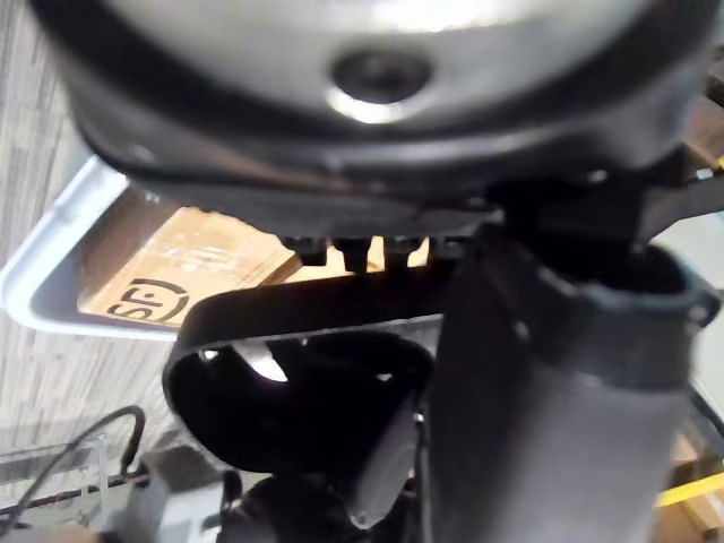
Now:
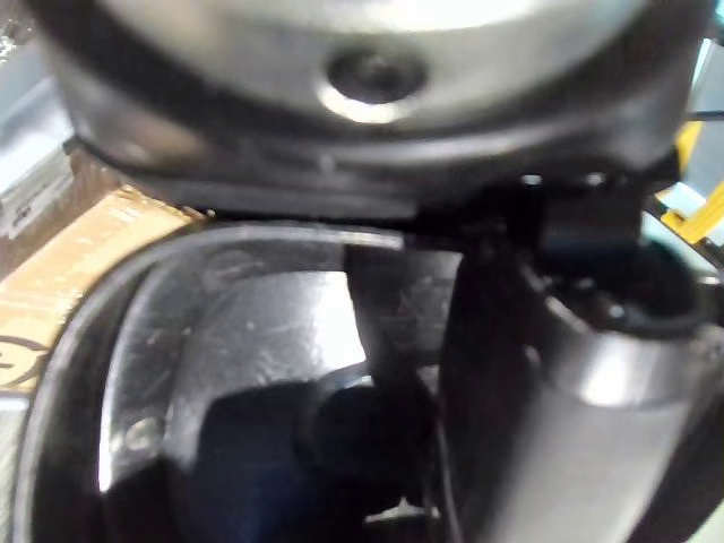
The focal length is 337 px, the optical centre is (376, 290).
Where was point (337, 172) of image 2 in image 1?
moved
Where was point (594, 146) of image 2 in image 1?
on the gripper
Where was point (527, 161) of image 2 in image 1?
on the gripper
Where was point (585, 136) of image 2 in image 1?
on the gripper
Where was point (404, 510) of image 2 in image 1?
hidden
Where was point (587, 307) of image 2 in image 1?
on the gripper
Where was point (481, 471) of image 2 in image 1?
on the gripper
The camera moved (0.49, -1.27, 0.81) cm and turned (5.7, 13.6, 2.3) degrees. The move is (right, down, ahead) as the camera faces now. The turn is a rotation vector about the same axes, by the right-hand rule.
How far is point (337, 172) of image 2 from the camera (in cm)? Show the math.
Same point in image 1: it moved, so can't triangulate
Depth ~ 5.2 cm
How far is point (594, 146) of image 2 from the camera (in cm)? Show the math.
Same point in image 1: it moves with the camera, so can't triangulate
Depth ~ 4.7 cm
